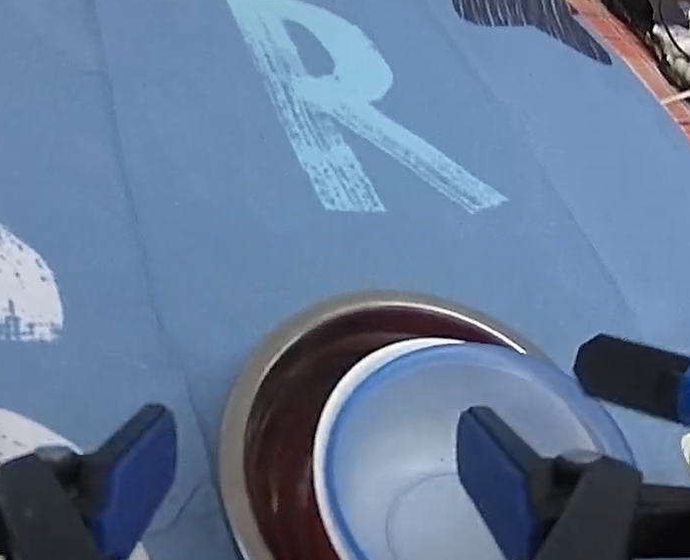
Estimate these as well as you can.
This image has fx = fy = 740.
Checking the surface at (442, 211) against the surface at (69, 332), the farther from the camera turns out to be the surface at (442, 211).
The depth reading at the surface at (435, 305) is 28 cm.
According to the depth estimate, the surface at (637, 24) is 90 cm from the camera.
